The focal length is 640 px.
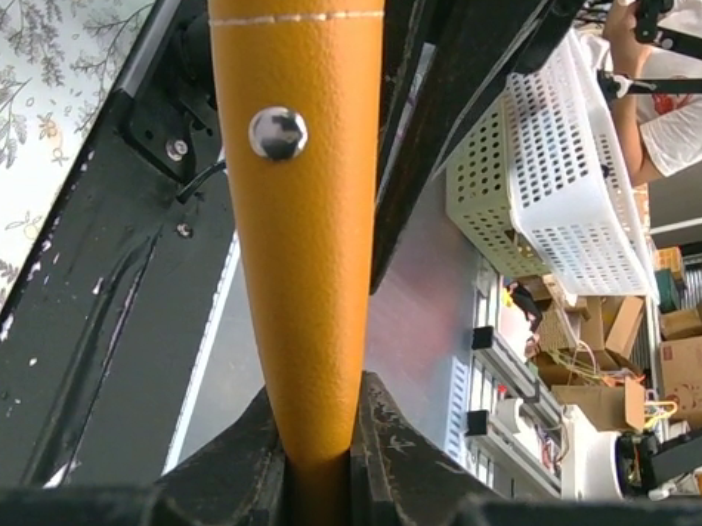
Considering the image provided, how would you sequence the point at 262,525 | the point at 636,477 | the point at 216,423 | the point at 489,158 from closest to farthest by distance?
1. the point at 262,525
2. the point at 216,423
3. the point at 489,158
4. the point at 636,477

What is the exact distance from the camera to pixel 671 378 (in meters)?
3.603

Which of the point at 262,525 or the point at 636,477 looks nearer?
the point at 262,525

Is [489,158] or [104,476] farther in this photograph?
[489,158]

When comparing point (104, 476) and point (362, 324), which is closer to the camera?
point (362, 324)

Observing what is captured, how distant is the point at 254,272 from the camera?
0.086 meters

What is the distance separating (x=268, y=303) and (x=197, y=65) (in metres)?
0.398

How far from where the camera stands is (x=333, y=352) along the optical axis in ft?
0.287

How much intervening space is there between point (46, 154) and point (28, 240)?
53mm

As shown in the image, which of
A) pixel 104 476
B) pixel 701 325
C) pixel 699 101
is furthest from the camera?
pixel 701 325

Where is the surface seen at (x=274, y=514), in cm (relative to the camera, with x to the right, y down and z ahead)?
(-0.9, 3.1, 7.5)

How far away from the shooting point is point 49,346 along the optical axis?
330 mm

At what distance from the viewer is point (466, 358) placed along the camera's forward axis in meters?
0.752

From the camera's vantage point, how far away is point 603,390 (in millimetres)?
3166

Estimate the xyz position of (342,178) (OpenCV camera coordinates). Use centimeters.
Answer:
(-0.1, -1.0, 8.0)

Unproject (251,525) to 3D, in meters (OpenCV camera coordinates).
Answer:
(-0.010, 0.027, 0.064)

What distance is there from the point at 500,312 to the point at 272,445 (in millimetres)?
818

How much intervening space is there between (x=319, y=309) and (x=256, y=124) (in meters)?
0.025

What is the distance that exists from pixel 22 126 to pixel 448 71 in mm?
301

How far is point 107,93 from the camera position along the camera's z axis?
40.1 centimetres

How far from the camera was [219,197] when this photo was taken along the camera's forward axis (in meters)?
0.455

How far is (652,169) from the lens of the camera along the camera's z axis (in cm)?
153.0

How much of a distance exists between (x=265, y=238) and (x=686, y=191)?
4979mm
